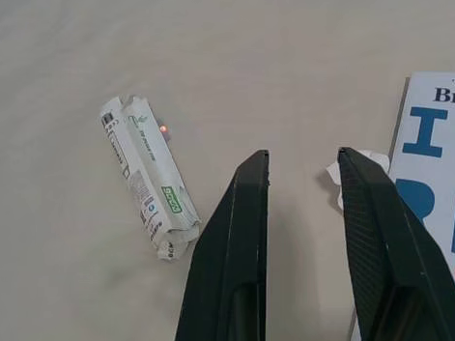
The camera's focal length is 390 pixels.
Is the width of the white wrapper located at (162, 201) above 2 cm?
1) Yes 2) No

1) Yes

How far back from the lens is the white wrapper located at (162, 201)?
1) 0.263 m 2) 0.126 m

1) 0.263 m

